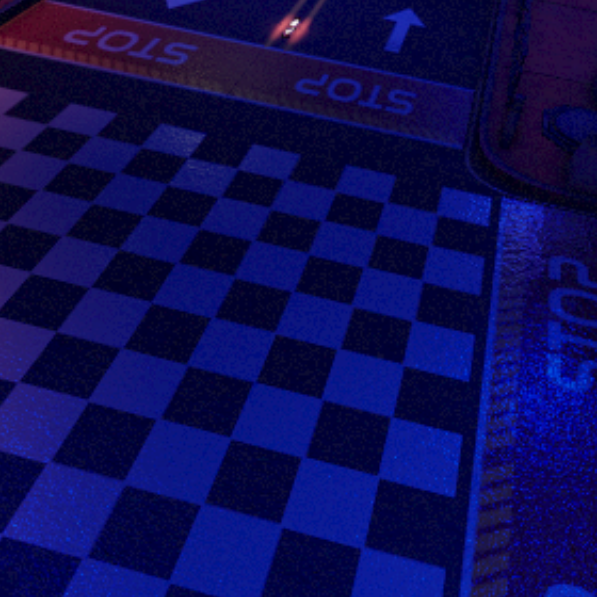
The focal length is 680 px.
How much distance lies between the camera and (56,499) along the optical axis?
753 centimetres

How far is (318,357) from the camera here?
925 centimetres

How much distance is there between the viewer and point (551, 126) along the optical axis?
13.9m

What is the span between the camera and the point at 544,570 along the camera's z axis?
23.7 ft

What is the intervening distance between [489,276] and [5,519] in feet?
24.6

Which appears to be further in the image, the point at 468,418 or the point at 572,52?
the point at 572,52

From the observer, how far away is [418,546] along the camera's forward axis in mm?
7340

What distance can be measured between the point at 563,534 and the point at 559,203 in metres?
6.80

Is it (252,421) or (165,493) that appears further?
(252,421)

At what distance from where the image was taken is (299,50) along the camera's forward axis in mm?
16165

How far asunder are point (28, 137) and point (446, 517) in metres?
9.78

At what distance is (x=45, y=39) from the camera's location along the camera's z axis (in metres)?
15.5

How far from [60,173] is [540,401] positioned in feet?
28.1

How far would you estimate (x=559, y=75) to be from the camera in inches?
625

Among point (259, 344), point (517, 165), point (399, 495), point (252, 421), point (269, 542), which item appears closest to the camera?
point (269, 542)

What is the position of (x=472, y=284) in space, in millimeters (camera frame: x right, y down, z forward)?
(2756, -203, 10546)

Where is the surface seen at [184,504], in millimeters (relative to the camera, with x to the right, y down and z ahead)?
(-1230, 2280, 7571)

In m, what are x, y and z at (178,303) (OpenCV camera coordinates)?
(-1.67, 0.09, 9.83)

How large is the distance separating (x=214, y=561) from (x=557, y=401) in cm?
491

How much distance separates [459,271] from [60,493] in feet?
21.6

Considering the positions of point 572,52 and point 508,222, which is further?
point 572,52

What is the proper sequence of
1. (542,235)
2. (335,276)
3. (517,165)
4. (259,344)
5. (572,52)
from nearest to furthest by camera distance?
(259,344), (335,276), (542,235), (517,165), (572,52)

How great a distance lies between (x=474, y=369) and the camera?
9254 millimetres
